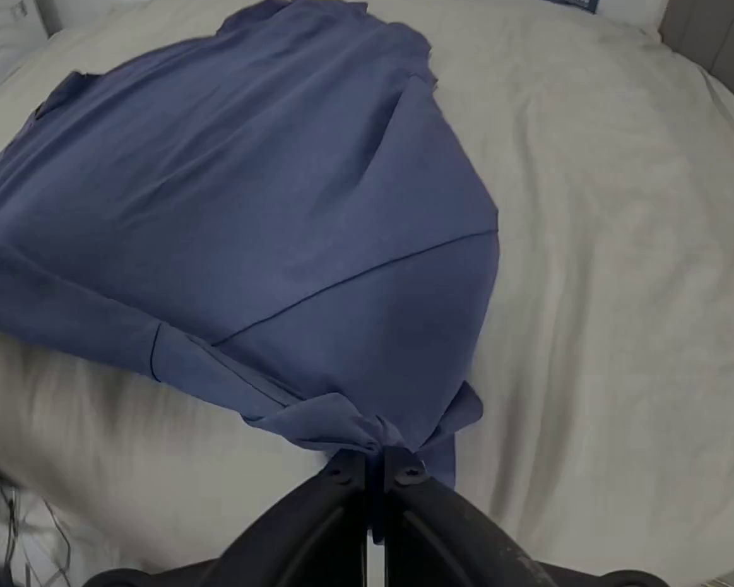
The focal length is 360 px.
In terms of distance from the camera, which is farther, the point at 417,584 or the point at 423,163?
the point at 423,163

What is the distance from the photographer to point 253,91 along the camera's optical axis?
10.98 inches

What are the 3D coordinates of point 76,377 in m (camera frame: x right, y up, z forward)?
(-0.177, -0.050, 0.168)

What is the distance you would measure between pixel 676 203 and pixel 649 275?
111mm

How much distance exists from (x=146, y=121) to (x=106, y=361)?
9.25 inches

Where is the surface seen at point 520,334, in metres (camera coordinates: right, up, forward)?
(0.082, -0.022, 0.179)

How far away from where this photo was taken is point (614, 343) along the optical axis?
0.571 ft

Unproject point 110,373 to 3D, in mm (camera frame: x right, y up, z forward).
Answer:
(-149, -45, 170)

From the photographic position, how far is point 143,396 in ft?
0.535

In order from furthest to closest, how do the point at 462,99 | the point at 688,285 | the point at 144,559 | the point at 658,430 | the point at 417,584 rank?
the point at 462,99 > the point at 688,285 > the point at 658,430 > the point at 144,559 > the point at 417,584

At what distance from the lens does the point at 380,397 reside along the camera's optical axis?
0.154 m

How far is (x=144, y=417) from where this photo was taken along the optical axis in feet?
0.516

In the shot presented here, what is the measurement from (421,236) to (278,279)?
0.084m

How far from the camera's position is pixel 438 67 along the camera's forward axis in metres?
0.332

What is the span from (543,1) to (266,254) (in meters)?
1.040

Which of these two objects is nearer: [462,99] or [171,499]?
[171,499]

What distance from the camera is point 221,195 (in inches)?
8.89

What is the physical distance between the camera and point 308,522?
0.219 ft

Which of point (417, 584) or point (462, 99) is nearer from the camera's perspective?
point (417, 584)

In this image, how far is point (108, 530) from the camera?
0.422 feet

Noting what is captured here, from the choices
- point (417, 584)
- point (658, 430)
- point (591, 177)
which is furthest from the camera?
point (591, 177)

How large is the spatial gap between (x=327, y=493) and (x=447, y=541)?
0.106ft

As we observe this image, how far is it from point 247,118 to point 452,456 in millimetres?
283
